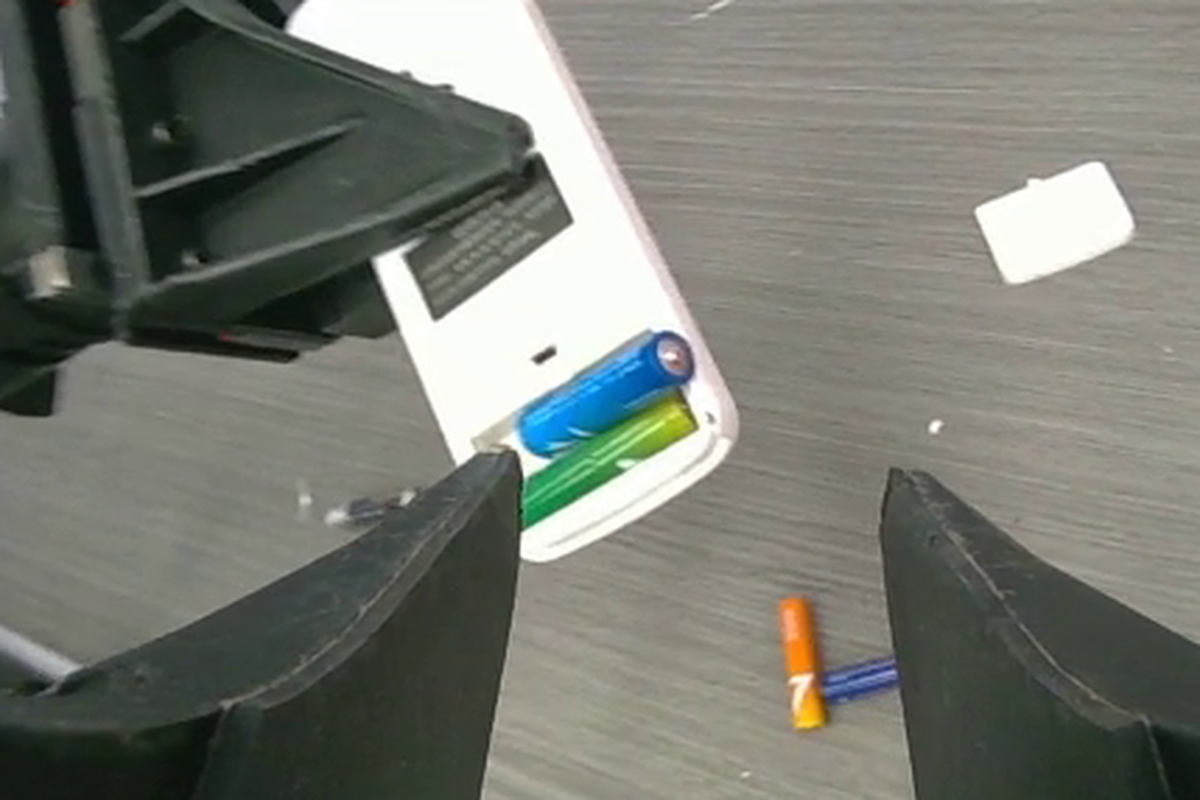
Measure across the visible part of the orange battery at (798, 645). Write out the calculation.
True size ≈ 4.2 cm
Edges: (792, 598), (811, 729)
Size in pixels = √((811 − 792)² + (729 − 598)²) = 132 px
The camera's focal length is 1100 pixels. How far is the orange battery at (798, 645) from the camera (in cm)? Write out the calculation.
Depth = focal length × true size / size in pixels = 1100 × 4.2 / 132 = 35.0 cm
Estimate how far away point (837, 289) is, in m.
0.424
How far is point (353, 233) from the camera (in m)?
0.210
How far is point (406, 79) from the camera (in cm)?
21.1
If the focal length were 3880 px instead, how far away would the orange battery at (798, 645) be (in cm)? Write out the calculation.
Depth = focal length × true size / size in pixels = 3880 × 4.2 / 132 = 123.5 cm
